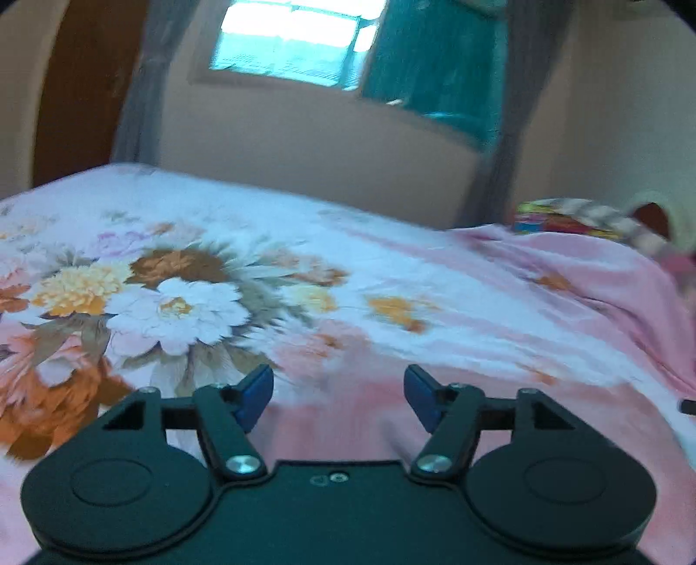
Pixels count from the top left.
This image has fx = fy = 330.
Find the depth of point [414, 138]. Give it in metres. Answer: approximately 1.449 m
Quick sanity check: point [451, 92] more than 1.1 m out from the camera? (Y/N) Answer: Y
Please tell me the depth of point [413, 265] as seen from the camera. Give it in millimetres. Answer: approximately 552 mm
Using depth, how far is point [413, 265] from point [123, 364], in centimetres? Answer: approximately 47.1 cm
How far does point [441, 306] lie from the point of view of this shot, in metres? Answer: approximately 0.425 m
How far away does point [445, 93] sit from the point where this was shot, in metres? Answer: approximately 1.449 m
